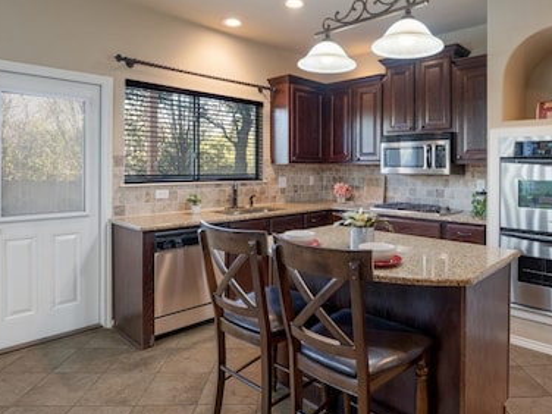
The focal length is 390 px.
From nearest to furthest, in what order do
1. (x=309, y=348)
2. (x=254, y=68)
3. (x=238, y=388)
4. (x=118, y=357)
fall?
(x=309, y=348) < (x=238, y=388) < (x=118, y=357) < (x=254, y=68)

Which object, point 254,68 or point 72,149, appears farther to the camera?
point 254,68

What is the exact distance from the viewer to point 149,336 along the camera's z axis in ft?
10.6

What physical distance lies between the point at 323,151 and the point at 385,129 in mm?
907

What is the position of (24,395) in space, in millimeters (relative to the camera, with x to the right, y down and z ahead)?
(-1475, 1103, 2644)

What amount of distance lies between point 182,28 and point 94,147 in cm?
141

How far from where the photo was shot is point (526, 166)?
279 cm

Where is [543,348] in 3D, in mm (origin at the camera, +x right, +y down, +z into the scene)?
(2056, 1074, 2891)

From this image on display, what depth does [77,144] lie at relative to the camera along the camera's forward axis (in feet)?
11.2

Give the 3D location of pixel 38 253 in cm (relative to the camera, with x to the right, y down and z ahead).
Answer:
(-181, 33, 333)

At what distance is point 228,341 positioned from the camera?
3.33 meters

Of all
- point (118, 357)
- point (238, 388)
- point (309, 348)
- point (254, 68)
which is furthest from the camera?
point (254, 68)

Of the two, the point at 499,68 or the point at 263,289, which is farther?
the point at 499,68

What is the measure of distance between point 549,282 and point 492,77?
167 cm

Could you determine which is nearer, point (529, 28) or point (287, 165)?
point (529, 28)

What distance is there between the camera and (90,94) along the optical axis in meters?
3.42

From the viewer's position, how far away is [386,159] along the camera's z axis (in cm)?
413

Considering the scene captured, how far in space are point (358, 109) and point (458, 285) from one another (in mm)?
3301

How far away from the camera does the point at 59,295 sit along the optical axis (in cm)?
345

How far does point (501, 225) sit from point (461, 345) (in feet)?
5.88

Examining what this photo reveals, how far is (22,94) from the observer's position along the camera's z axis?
313 centimetres

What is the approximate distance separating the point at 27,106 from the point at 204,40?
1695mm

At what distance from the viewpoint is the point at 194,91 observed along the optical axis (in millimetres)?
3950
